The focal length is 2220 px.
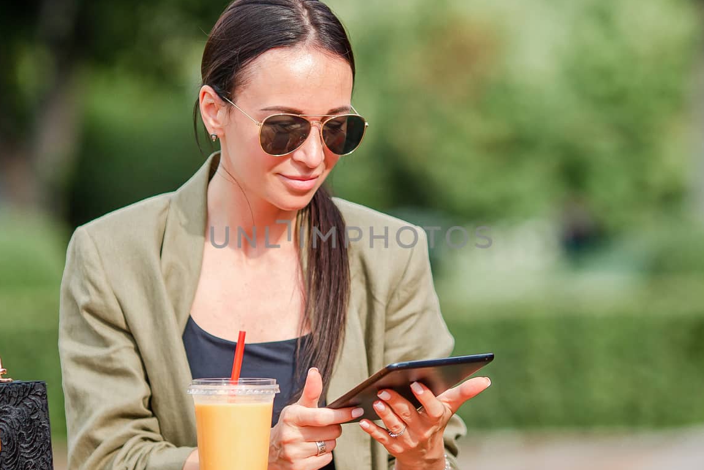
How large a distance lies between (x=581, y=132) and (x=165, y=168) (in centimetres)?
2597

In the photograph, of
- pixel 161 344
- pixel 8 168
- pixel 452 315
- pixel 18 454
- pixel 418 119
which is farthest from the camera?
pixel 418 119

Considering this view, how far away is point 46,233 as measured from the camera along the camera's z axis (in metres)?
21.7

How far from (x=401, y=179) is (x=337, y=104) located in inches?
2235

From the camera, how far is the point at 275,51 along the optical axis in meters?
4.57

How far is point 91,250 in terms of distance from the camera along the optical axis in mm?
4827

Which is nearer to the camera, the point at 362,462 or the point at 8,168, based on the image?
the point at 362,462

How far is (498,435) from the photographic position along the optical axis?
19.1 metres

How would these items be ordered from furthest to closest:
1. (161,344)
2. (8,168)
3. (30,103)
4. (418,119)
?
(418,119), (30,103), (8,168), (161,344)

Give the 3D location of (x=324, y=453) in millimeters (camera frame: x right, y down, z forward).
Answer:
(-52, 411, 4188)

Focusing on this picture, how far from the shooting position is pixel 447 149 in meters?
58.8

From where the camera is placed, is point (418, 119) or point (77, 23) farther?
point (418, 119)

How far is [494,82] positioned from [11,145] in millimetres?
33017

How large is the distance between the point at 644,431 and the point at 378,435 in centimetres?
1507

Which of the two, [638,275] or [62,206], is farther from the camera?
[62,206]

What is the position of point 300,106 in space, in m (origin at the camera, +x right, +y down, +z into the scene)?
(-0.11, -0.26, 4.52)

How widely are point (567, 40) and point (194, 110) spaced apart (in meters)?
56.7

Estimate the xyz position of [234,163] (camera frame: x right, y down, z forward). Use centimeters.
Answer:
(-25, -15, 477)

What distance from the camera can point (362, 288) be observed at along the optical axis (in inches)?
201

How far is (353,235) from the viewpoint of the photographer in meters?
5.21

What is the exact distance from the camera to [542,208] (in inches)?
2506

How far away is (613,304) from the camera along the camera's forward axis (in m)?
18.8

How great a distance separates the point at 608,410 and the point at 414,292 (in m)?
14.0
